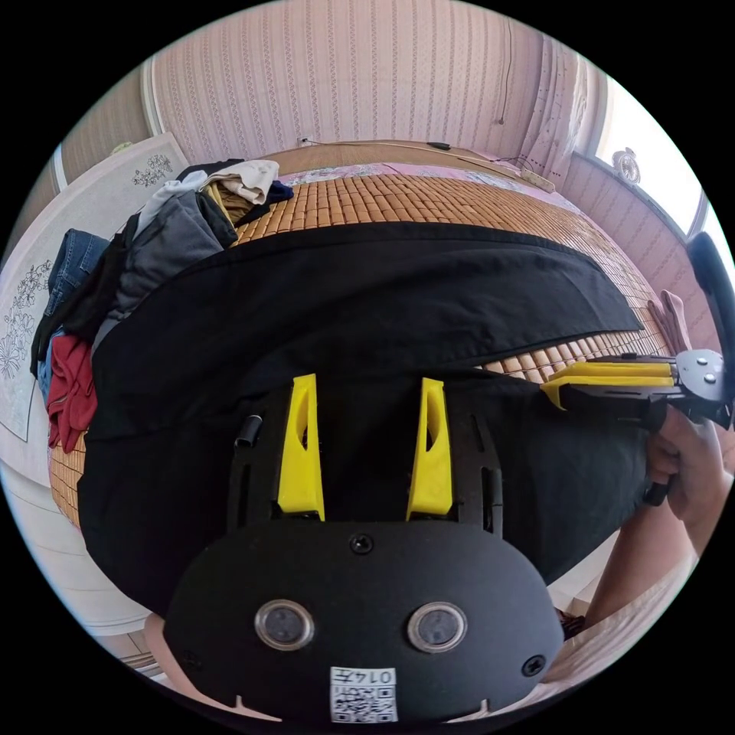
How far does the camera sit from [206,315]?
0.718ft

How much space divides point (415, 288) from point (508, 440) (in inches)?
7.56

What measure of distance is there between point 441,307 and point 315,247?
0.197 meters

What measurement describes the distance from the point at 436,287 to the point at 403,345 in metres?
0.097

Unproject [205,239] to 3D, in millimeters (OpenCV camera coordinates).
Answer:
(-266, -221, 244)

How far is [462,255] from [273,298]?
0.839ft

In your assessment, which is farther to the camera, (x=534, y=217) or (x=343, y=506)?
(x=534, y=217)

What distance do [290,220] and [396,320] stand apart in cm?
34.7

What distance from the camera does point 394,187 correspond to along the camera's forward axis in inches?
16.96

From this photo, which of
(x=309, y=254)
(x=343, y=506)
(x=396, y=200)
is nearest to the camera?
(x=343, y=506)

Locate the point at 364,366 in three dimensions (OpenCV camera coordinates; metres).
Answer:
(-0.005, -0.008, 0.197)

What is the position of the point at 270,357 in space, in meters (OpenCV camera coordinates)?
(-0.097, -0.017, 0.197)

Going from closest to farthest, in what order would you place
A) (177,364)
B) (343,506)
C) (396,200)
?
(343,506), (177,364), (396,200)

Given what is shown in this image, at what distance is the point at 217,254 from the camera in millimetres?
251

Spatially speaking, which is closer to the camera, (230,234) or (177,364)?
(177,364)

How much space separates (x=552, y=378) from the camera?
0.186 metres

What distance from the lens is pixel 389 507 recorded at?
0.476 ft

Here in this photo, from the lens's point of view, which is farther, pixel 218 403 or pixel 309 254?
pixel 309 254

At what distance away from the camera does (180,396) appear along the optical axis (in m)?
0.172

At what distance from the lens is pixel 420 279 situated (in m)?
0.244

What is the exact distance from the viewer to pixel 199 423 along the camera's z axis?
16.3 centimetres

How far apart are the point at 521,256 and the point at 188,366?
49.9 centimetres

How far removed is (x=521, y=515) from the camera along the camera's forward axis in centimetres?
13.6
